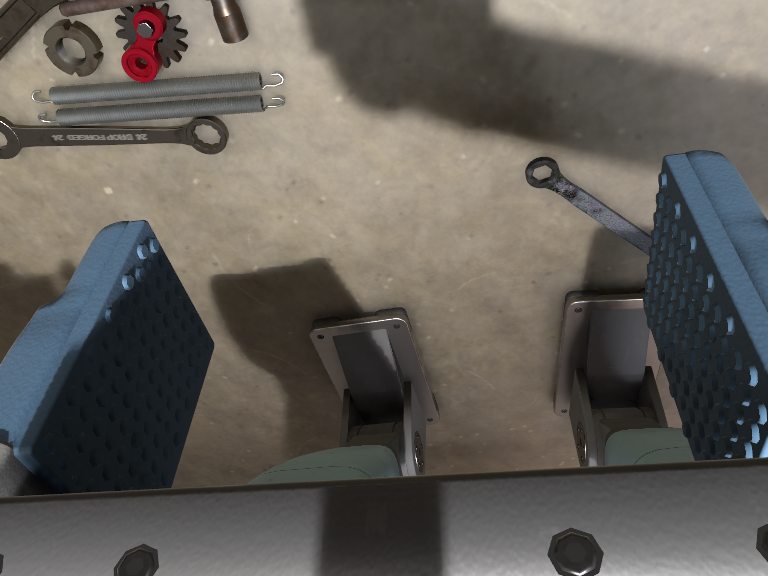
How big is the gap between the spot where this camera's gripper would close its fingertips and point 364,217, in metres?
0.575

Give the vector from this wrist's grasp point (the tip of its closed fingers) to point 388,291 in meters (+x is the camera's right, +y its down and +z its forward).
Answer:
(0.001, 0.009, 0.646)

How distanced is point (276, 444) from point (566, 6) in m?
0.758

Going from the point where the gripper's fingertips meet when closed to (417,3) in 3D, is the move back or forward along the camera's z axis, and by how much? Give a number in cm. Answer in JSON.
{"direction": "forward", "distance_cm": 41.0}

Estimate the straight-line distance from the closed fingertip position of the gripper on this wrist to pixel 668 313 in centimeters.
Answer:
5.0

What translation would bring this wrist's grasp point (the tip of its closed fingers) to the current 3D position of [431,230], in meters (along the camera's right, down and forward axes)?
(0.048, -0.058, 0.578)

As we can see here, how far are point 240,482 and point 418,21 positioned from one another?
84.3cm

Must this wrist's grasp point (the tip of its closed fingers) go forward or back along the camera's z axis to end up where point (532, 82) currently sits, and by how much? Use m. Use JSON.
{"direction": "forward", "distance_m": 0.454}

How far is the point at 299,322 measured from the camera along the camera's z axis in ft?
2.702

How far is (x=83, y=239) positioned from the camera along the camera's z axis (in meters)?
0.742

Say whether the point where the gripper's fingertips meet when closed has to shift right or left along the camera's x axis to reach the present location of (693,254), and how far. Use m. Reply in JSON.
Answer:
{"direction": "right", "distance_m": 0.043}

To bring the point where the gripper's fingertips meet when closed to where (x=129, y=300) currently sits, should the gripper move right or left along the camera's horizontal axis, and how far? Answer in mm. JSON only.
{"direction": "left", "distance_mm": 50}

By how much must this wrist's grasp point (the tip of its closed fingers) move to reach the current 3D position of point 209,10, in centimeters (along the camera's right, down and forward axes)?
(-15.3, -23.2, 42.2)

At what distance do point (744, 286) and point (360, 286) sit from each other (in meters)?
0.692

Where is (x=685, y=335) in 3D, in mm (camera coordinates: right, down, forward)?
(49, 8, 106)

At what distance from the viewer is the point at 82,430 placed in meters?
0.100

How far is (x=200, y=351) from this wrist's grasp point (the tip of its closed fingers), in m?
0.049

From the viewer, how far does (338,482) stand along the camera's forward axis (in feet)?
0.225

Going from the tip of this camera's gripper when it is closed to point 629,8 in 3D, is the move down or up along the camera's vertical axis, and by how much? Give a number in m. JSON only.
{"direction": "up", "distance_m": 0.226}

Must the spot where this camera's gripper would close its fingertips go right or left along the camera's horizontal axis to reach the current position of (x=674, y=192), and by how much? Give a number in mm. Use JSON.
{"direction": "right", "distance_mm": 43}
